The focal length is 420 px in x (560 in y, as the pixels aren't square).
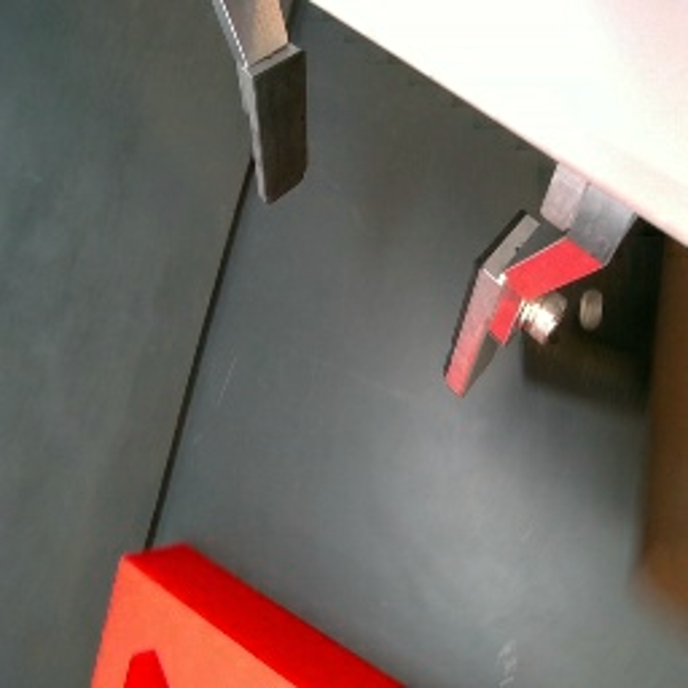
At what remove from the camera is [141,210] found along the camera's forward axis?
28.1 cm

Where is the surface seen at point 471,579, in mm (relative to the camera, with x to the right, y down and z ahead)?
(69, 89, 213)

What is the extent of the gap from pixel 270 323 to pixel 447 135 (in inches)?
5.65

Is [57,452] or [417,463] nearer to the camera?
[417,463]

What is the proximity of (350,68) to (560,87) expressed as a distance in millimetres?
254

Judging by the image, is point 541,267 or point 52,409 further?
point 52,409

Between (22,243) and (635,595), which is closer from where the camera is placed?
(635,595)

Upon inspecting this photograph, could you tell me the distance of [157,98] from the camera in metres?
0.279

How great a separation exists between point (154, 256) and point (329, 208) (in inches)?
4.78

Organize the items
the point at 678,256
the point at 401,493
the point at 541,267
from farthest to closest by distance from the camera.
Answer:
the point at 401,493
the point at 678,256
the point at 541,267

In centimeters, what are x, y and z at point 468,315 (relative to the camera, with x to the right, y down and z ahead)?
(3.7, -0.7, 11.7)

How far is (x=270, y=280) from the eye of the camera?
29.1 centimetres

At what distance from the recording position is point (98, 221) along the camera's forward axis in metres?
0.271

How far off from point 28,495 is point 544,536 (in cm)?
30.5

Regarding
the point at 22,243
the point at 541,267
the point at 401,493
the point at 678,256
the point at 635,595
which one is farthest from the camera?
the point at 22,243

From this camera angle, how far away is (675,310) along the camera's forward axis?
0.447ft

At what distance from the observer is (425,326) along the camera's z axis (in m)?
0.241

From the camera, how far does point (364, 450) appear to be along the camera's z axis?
24.6 cm

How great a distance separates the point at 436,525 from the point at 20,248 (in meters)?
0.276

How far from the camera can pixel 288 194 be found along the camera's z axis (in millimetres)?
296

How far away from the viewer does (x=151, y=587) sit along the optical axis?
9.21 inches

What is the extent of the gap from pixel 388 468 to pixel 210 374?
139 mm

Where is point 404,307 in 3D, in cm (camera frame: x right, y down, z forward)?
(4.0, -1.7, 24.8)
